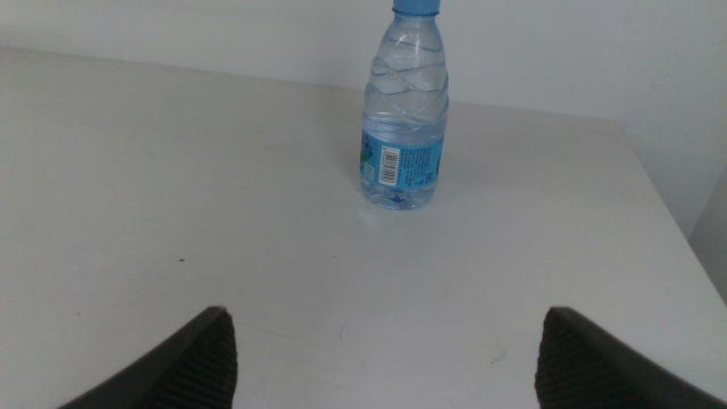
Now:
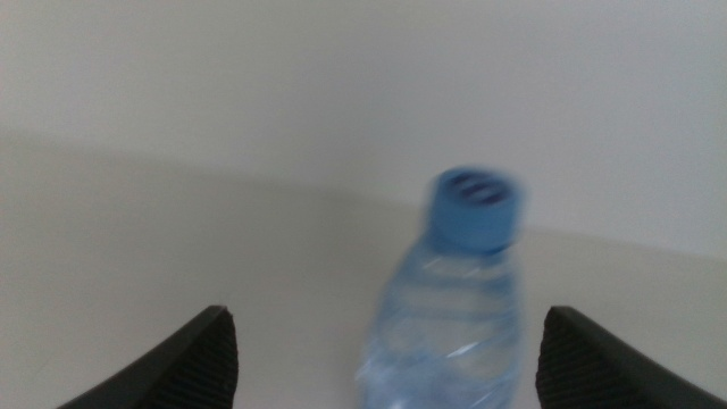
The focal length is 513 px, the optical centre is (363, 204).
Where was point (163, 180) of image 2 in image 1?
[200, 75]
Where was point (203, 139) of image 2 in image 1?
[232, 42]
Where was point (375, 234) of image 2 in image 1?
[360, 105]
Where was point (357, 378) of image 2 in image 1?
[355, 166]
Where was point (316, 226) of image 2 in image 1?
[318, 100]
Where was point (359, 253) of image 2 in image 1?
[350, 114]
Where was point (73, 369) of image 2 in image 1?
[173, 160]
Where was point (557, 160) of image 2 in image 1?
[483, 46]
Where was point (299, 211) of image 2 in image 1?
[304, 93]
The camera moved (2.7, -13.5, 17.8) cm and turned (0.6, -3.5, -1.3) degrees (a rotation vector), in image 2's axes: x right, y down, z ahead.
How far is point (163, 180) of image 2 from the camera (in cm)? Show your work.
Same point in image 1: (200, 75)
Lens distortion: small
With the camera's turn undone = (200, 75) rotated by (-0.6, 3.5, 1.3) degrees = (237, 80)
Parallax in y = 80 - 180 = -100 px
Pixels from centre = 80 - 204 = -124 px
Depth = (focal length * move down - pixels from centre * move ahead) / parallax = (513 * (-13.5) - (-124) * 17.8) / (-100) = (-6925.5 - (-2207.2)) / (-100) = -4718.3 / (-100) = 47.2 cm
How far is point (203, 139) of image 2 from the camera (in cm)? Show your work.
Same point in image 1: (232, 42)
Lens distortion: small
With the camera's turn undone = (232, 42) rotated by (-0.6, 3.5, 1.3) degrees = (269, 47)
Parallax in y = 47 - 139 = -92 px
Pixels from centre = 47 - 204 = -157 px
Depth = (focal length * move down - pixels from centre * move ahead) / parallax = (513 * (-13.5) - (-157) * 17.8) / (-92) = (-6925.5 - (-2794.6)) / (-92) = -4130.9 / (-92) = 44.9 cm
